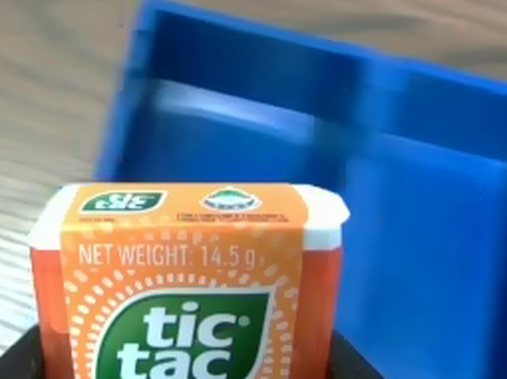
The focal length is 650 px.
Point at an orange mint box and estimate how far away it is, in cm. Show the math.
Pixel: (183, 268)
Edges: (42, 335), (331, 335)
Apparent span = 331 - 42 = 289 px
True span: about 3.4 cm
Depth = focal length * true span / apparent span = 650 * 3.4 / 289 = 7.6 cm
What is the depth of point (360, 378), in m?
0.075
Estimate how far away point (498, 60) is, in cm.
33.8
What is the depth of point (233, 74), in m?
0.299
